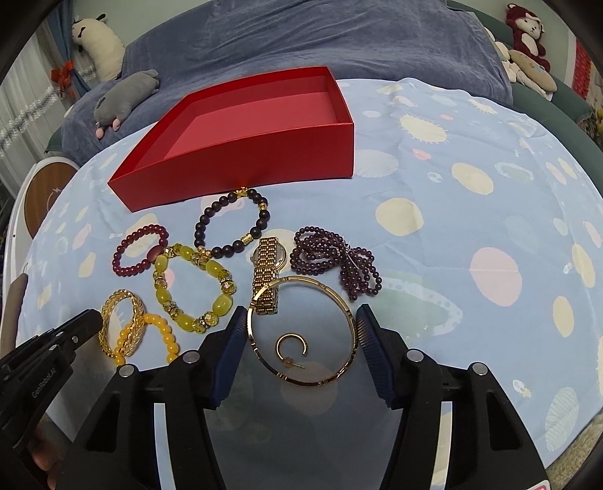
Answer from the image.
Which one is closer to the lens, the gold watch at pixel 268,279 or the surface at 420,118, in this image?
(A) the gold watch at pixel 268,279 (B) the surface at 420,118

(A) the gold watch at pixel 268,279

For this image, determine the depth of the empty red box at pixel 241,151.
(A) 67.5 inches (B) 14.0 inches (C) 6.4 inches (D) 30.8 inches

(C) 6.4 inches

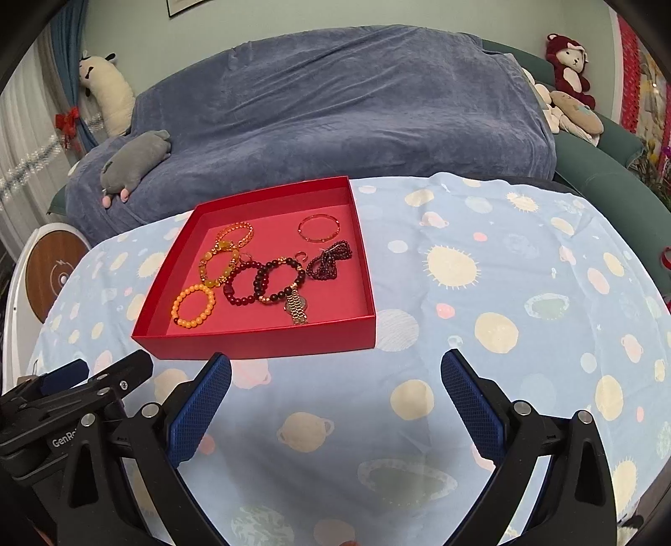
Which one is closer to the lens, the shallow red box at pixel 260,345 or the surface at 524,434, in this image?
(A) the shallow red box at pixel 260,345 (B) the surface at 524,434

(B) the surface at 524,434

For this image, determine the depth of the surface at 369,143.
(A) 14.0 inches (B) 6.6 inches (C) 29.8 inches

(C) 29.8 inches

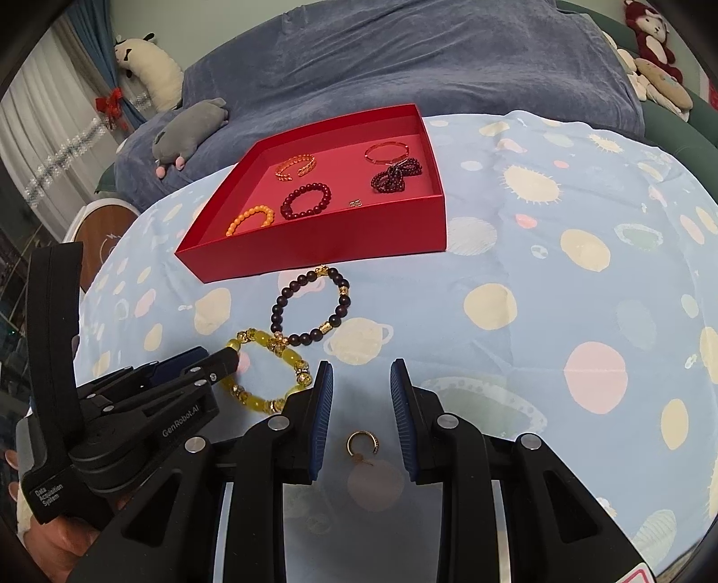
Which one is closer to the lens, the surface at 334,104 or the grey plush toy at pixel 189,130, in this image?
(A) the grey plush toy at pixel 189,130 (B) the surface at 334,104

(B) the surface at 334,104

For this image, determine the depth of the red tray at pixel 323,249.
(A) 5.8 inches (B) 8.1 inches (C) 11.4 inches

(B) 8.1 inches

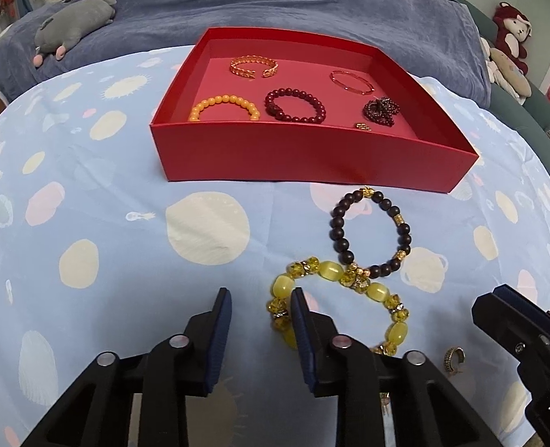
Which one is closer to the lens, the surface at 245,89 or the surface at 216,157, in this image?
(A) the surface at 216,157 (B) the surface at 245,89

(A) the surface at 216,157

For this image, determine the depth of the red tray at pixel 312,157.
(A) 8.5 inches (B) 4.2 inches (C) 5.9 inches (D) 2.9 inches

(C) 5.9 inches

